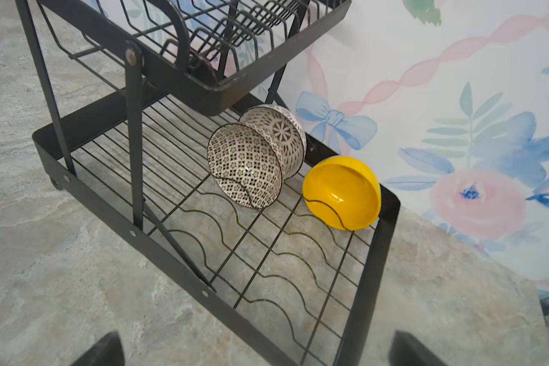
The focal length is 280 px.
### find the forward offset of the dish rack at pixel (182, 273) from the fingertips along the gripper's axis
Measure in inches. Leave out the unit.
6.1

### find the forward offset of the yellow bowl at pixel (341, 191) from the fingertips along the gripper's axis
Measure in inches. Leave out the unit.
12.4

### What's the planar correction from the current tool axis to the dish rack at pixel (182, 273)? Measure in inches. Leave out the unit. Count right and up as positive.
-2.9, -4.4

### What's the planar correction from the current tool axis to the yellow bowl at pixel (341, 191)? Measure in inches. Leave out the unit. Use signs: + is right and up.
5.1, -4.4

